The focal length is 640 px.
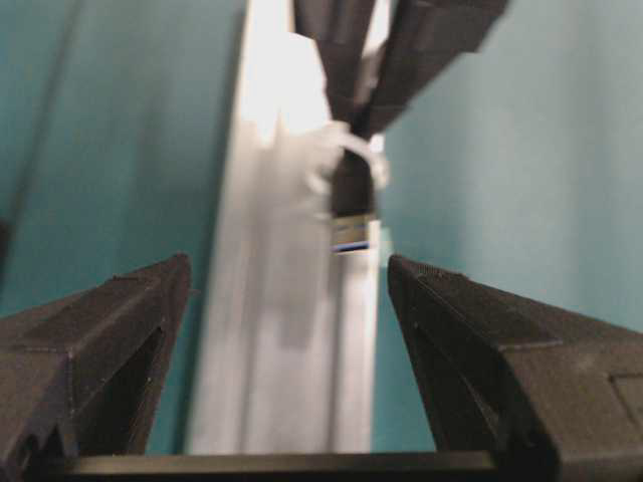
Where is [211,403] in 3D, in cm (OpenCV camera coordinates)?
(-3.4, 5.7, 22.1)

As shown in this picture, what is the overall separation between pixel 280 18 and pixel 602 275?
17.7 centimetres

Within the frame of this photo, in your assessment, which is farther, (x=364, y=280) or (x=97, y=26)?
(x=97, y=26)

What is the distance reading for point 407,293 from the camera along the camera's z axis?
0.136 m

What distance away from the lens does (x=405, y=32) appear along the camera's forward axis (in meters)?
0.163

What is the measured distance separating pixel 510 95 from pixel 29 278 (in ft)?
0.740

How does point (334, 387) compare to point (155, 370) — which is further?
point (334, 387)

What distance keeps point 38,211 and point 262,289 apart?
0.333ft

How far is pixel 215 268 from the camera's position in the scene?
239mm

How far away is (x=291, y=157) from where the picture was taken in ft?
0.840

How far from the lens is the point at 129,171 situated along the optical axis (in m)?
0.271

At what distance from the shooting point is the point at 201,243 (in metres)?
0.260

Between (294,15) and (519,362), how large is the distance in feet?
0.368

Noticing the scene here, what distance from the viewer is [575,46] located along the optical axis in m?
0.313

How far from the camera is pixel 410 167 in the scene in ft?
0.922

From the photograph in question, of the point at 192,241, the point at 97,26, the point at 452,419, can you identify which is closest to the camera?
the point at 452,419

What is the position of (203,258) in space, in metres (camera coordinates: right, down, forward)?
(-0.042, 0.009, 0.257)

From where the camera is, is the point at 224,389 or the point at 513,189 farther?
the point at 513,189

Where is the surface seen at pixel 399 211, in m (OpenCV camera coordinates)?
(0.038, -0.011, 0.272)

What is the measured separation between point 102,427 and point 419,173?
0.636ft

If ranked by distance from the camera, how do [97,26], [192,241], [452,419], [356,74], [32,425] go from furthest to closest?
[97,26]
[192,241]
[356,74]
[452,419]
[32,425]

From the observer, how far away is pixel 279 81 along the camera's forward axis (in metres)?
0.270

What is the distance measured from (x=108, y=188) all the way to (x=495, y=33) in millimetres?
198
